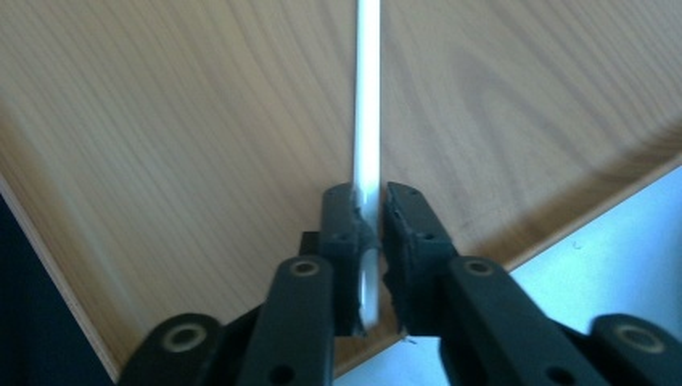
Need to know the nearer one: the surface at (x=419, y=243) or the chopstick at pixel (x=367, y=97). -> surface at (x=419, y=243)
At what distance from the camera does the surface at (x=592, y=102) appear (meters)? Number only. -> 0.111
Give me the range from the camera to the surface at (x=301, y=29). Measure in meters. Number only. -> 0.113
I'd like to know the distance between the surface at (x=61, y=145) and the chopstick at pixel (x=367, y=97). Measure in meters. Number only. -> 0.102
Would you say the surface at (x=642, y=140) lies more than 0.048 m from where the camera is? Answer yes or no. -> Yes.
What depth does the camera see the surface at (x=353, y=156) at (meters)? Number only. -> 0.113
